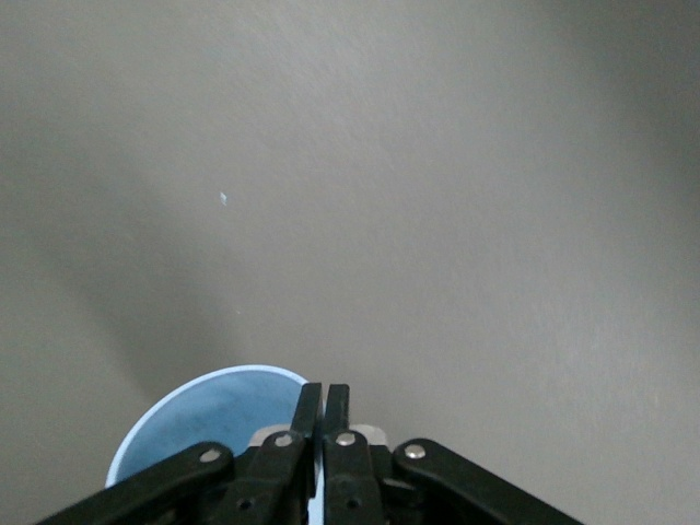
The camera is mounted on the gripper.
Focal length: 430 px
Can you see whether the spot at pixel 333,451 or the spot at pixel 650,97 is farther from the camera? the spot at pixel 650,97
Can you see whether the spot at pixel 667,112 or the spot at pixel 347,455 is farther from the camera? the spot at pixel 667,112
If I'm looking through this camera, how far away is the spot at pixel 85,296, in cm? 31.6cm
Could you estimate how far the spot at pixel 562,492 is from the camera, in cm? 32.6cm
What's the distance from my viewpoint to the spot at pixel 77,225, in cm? 31.4cm
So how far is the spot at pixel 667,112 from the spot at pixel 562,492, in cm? 29.8cm
